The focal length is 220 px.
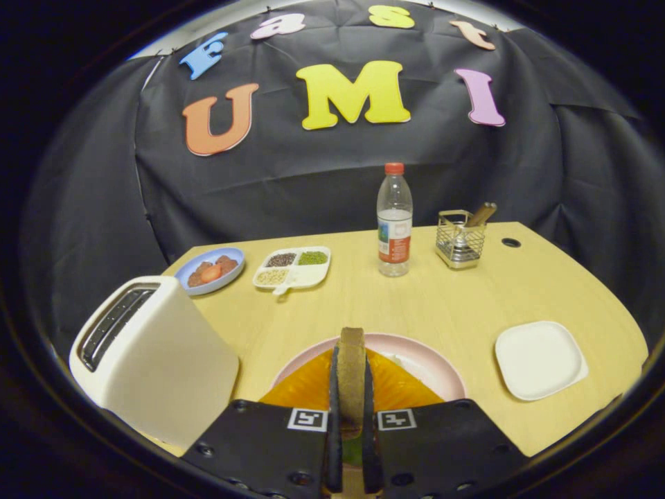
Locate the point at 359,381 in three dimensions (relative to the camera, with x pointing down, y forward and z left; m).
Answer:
(0.074, 0.090, -0.011)

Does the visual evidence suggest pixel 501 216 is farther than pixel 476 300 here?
Yes

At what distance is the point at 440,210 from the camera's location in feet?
2.371

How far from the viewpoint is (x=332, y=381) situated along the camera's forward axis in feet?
0.303

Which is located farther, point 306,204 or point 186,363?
point 306,204

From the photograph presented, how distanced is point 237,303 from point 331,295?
0.181 m

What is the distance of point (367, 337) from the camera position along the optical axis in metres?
0.249

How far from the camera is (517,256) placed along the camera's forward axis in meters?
0.407

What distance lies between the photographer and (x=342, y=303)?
1.186ft

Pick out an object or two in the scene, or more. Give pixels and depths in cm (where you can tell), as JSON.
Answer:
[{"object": "cream toaster", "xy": [150, 360]}, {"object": "wooden table", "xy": [434, 305], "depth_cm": 32.1}, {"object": "pink plate", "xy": [427, 357], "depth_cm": 20.9}, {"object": "wire basket", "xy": [460, 239]}, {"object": "water bottle", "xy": [394, 222]}, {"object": "white square tray", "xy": [539, 360]}]

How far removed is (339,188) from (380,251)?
381 mm

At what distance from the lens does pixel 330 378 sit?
0.096 m

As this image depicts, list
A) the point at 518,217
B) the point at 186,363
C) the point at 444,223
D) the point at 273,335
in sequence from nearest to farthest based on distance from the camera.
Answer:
the point at 186,363
the point at 273,335
the point at 444,223
the point at 518,217

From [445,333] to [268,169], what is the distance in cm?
71.0

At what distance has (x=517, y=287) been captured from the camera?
1.013ft

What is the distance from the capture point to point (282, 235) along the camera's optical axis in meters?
0.781

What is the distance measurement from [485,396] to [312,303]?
0.311 meters

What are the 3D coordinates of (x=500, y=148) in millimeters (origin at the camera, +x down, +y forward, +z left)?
(-445, 565, -607)
